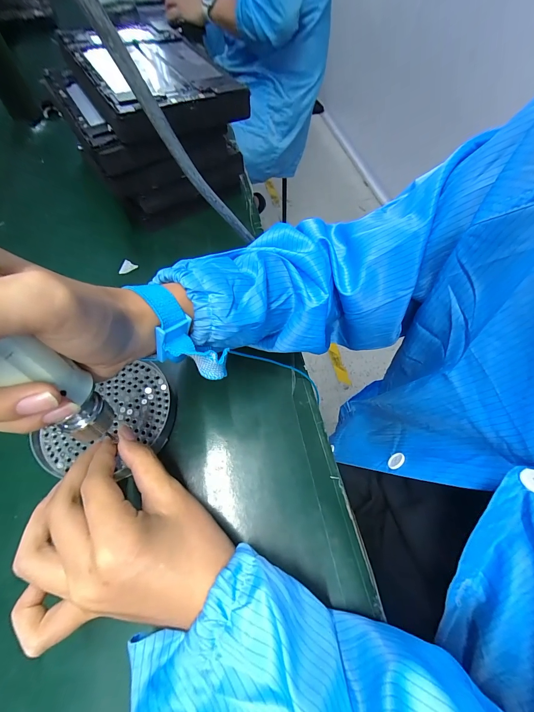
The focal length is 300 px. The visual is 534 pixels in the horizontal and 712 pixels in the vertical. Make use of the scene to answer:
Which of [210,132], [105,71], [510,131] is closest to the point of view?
[510,131]

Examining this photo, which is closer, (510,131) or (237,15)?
(510,131)

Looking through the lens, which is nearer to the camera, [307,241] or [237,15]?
[307,241]

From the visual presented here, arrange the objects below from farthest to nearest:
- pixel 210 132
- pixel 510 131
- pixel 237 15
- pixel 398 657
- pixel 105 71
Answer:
1. pixel 237 15
2. pixel 105 71
3. pixel 210 132
4. pixel 510 131
5. pixel 398 657

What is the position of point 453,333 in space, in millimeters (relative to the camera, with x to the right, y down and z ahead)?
(166, -20, 264)

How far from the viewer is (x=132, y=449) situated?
0.674 feet

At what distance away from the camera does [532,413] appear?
7.66 inches

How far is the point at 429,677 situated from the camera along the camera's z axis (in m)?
0.16

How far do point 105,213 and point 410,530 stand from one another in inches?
20.63

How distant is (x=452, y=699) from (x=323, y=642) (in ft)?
0.23

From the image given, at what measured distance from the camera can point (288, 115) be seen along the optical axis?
89.7 cm

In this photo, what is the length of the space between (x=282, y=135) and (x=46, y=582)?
44.43 inches

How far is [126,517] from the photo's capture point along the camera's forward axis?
6.32 inches

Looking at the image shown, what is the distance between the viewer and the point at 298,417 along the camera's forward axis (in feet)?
0.91

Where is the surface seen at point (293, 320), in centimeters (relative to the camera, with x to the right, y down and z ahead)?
(2.2, -3.1, 25.5)

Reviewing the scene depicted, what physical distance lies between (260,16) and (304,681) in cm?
104.2

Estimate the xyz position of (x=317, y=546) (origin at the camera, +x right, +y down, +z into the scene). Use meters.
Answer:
(0.038, 0.146, 0.228)

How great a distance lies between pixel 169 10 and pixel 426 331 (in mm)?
1161

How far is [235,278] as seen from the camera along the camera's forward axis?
0.732 ft

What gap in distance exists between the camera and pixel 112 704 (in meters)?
0.19

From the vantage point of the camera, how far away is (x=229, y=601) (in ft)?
0.54

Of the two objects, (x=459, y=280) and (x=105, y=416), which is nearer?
(x=105, y=416)

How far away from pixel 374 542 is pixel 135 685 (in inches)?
10.97
